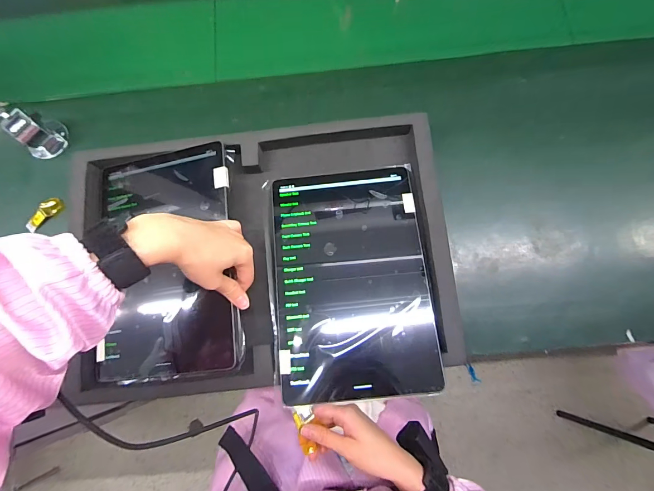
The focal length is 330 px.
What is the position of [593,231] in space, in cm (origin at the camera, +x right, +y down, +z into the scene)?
(34.1, -1.8, 42.9)

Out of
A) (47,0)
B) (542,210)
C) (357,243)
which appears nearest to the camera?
(357,243)

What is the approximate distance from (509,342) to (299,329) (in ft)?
0.83

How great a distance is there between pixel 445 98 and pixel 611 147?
0.23 m

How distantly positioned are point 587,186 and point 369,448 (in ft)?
1.41

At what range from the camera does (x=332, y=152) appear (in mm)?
430

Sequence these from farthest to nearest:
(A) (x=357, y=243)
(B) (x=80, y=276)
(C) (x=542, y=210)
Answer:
(C) (x=542, y=210), (A) (x=357, y=243), (B) (x=80, y=276)

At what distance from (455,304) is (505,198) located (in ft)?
0.57

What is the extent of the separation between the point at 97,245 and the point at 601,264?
21.23 inches

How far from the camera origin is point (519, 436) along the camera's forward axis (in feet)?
3.26

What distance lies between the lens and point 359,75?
454 millimetres

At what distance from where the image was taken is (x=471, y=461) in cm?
97.9

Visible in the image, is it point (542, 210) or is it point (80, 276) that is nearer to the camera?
point (80, 276)

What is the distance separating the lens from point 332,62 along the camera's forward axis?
19.82 inches

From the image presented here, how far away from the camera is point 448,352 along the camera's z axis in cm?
36.0

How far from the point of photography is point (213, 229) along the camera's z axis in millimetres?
299

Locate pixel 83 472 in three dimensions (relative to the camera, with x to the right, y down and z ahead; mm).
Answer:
(-853, 795, 1173)

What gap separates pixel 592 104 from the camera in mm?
458

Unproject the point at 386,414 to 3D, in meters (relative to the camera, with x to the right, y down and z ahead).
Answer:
(0.098, 0.281, 0.555)

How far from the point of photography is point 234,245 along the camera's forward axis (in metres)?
0.32

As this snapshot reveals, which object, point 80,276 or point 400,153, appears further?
point 400,153

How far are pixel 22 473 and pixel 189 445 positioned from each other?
0.53m

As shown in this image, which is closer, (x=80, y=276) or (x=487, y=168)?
(x=80, y=276)
